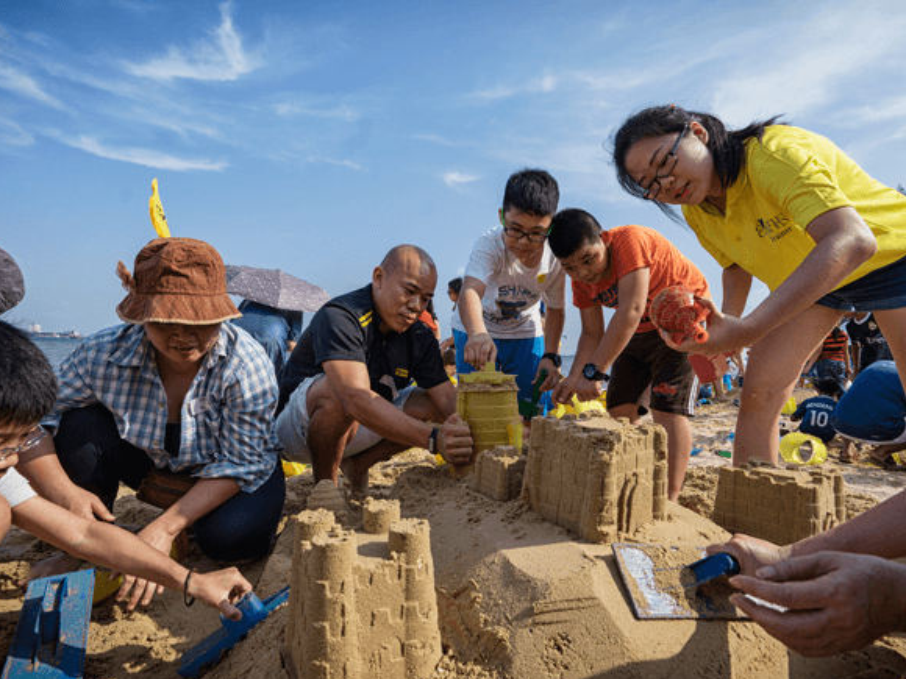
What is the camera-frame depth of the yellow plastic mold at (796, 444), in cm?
455.9
